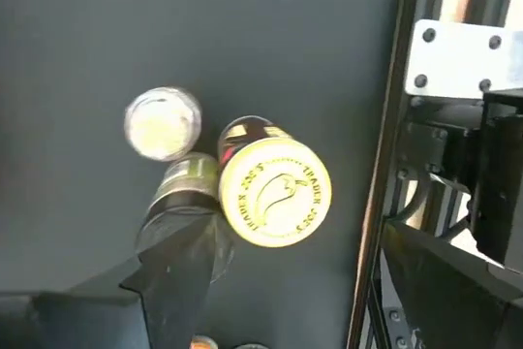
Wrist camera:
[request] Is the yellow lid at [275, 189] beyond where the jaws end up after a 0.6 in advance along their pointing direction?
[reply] Yes
